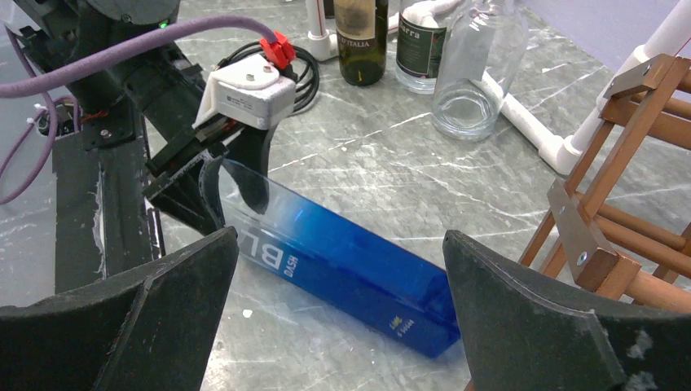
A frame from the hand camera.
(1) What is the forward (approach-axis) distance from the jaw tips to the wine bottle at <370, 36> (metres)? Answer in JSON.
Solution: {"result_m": 0.394}
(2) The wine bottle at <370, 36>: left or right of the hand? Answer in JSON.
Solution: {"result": "right"}
